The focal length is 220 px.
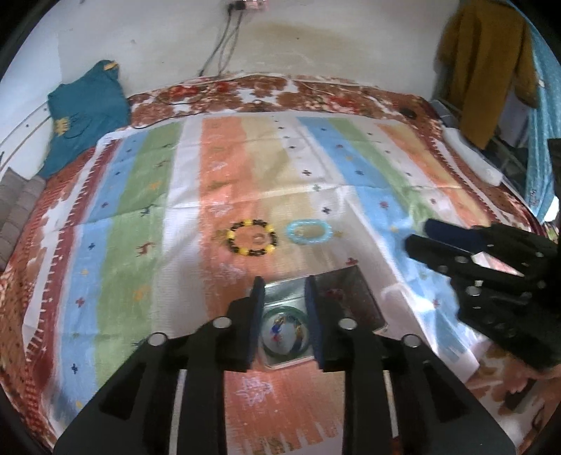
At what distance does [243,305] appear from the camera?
9.3cm

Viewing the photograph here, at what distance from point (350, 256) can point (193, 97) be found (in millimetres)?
826

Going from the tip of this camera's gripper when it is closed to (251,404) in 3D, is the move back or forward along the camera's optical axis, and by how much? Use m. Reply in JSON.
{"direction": "forward", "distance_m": 0.055}

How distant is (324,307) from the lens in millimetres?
93

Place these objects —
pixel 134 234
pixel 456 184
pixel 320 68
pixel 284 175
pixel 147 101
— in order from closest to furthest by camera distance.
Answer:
pixel 134 234 < pixel 284 175 < pixel 456 184 < pixel 147 101 < pixel 320 68

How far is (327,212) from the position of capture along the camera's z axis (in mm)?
397

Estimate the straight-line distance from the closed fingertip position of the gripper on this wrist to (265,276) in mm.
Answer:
183

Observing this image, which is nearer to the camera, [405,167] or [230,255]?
[230,255]

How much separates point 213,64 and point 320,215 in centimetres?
87.8

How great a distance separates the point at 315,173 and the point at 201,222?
0.267m

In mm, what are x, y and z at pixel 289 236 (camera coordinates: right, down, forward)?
(8, 10, 357)

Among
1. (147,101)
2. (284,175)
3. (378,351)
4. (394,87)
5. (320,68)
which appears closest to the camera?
(378,351)

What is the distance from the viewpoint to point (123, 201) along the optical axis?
358 mm

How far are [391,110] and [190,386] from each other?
1150 millimetres

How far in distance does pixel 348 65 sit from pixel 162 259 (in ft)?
3.756

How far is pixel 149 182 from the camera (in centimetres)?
39.7

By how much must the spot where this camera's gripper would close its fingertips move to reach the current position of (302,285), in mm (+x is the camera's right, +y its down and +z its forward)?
(22, 31, 124)

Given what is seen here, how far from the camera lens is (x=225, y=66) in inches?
29.09

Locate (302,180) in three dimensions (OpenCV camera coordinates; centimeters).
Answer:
(3.7, -10.7, 44.3)

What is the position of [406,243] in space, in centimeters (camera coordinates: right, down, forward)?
(8.5, 0.8, 13.2)

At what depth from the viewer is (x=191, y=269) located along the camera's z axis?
292 mm

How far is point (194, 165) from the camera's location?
1.462 feet

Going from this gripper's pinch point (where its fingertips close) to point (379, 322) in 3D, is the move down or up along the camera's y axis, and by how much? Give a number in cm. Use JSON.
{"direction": "down", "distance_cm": 7.1}

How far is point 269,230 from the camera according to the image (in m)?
0.361

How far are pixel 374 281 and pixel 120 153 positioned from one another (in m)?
0.715

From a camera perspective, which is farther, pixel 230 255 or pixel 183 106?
pixel 183 106

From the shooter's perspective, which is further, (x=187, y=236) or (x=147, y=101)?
(x=147, y=101)
